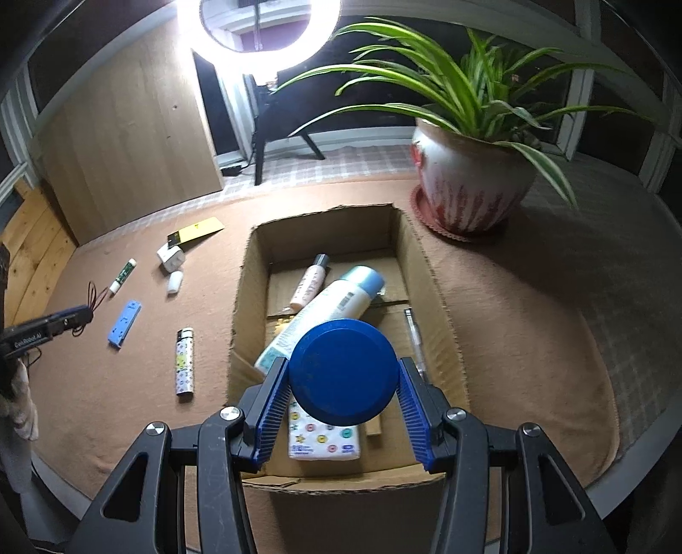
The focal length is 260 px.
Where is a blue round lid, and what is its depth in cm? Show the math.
Position in the image: (341, 384)
Edges: (294, 397), (392, 348)
Span in the image = sqrt((392 - 294)^2 + (397 - 348)^2) = 110 px
Actual span: about 4.9 cm
Distance = focal length * actual span / span in the image = 260 * 4.9 / 110 = 11.6 cm
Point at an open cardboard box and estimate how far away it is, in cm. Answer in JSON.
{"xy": [245, 298], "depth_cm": 23.9}
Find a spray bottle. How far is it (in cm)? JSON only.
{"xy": [336, 298], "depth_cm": 23.9}
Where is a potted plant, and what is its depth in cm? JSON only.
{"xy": [473, 183], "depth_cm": 23.2}
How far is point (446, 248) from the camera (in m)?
0.32
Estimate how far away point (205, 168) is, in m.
0.43
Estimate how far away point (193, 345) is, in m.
0.27
